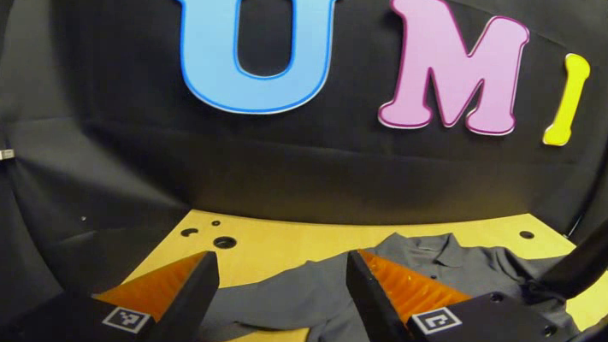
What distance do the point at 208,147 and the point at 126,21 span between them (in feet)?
1.210

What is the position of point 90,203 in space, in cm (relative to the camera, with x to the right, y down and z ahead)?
(-53.5, 11.6, 53.7)

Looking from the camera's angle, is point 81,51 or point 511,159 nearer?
point 81,51

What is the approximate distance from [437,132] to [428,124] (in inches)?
1.32

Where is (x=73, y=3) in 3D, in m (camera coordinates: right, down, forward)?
(-0.539, -0.420, 0.341)

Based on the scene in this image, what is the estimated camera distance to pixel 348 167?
1.968 ft

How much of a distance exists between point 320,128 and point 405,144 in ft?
0.633

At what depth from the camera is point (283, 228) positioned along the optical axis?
26.84 inches

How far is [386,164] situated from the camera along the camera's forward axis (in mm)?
594

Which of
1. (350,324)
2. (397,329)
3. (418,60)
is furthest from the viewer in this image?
(418,60)

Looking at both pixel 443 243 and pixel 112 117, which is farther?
pixel 443 243

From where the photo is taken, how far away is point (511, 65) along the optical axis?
462mm

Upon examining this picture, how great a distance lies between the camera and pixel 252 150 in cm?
57.7

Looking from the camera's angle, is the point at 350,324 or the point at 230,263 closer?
the point at 350,324

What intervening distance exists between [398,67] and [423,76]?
0.057 m

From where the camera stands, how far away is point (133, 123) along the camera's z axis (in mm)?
524

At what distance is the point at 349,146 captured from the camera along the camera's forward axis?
0.571m

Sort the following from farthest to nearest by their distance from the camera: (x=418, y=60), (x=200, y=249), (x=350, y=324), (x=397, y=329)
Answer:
(x=200, y=249)
(x=418, y=60)
(x=350, y=324)
(x=397, y=329)

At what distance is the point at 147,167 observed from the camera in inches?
23.69

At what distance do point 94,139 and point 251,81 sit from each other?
1.453 feet

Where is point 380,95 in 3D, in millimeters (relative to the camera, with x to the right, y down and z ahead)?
(154, -167, 511)

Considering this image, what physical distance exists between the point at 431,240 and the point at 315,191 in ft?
1.092

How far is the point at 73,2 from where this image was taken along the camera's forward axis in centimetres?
34.0
